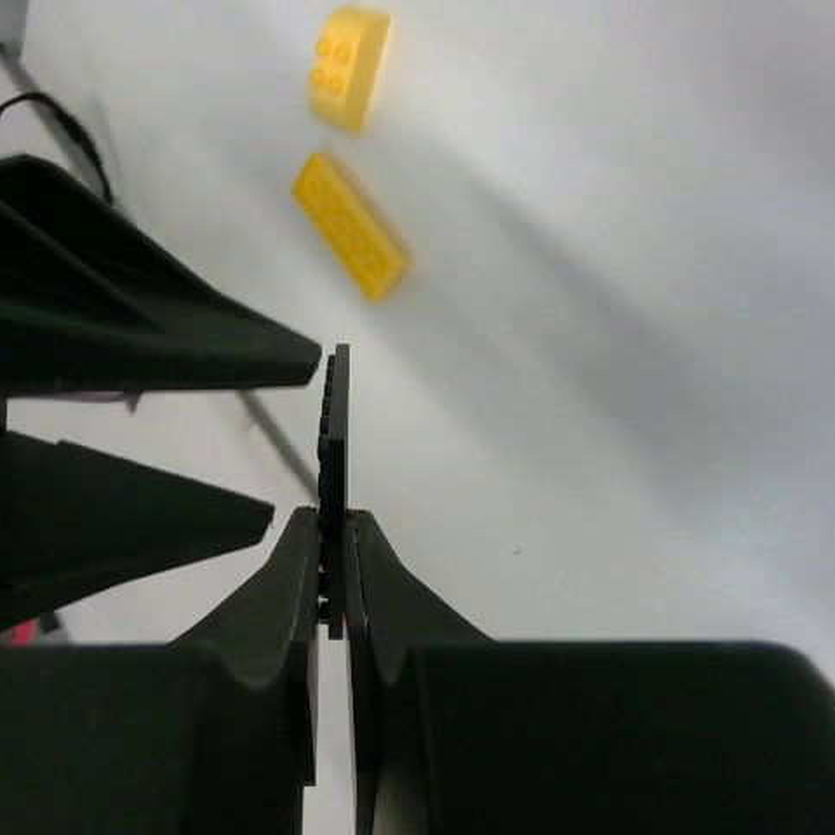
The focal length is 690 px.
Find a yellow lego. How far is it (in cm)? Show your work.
Pixel: (364, 247)
Edge pixels: (326, 241), (370, 209)
Size in pixels = sqrt((370 - 326)**2 + (241 - 209)**2) = 54 px
True size ~ 3.3 cm
Distance = focal length * true size / size in pixels = 690 * 3.3 / 54 = 42.2 cm
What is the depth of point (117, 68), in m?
0.555
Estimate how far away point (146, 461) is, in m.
0.628
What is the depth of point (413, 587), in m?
0.097
